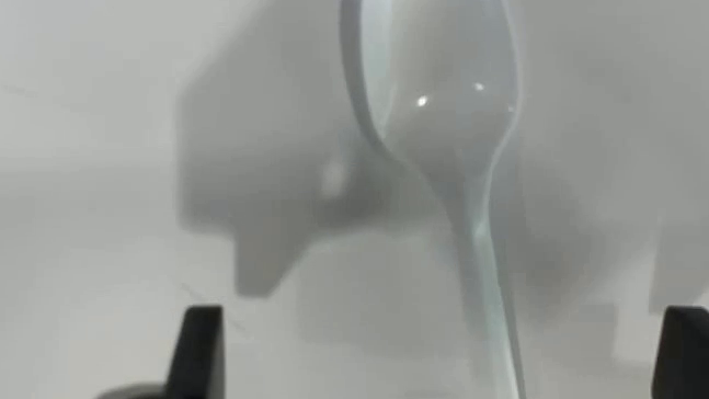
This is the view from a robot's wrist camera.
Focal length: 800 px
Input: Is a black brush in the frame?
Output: Nope.
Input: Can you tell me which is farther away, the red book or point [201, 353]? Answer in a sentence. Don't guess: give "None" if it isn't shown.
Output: None
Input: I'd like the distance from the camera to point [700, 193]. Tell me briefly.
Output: 18.1 centimetres or so.
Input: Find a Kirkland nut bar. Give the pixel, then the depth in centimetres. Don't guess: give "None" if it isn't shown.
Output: None
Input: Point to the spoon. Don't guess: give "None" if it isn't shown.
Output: [455, 144]
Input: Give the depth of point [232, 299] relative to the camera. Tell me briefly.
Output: Estimated at 18.3 centimetres.
